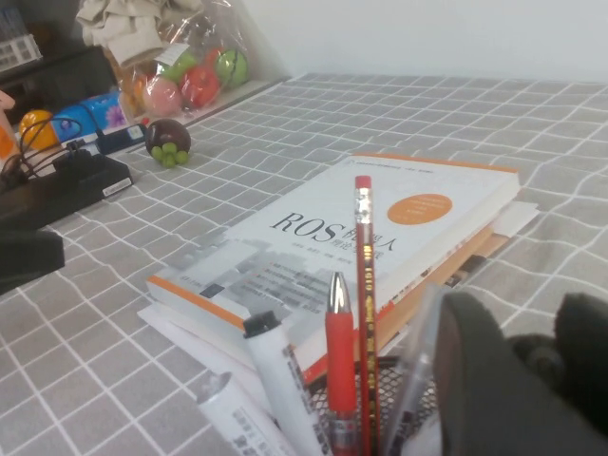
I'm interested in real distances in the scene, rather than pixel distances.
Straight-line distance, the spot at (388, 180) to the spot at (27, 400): 13.5in.
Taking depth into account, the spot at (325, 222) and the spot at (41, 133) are 30.6in apart.
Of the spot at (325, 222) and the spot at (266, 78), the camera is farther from the spot at (266, 78).
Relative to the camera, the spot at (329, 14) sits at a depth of 40.0in.
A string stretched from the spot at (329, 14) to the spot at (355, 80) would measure 5.1in.
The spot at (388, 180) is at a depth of 20.4in.
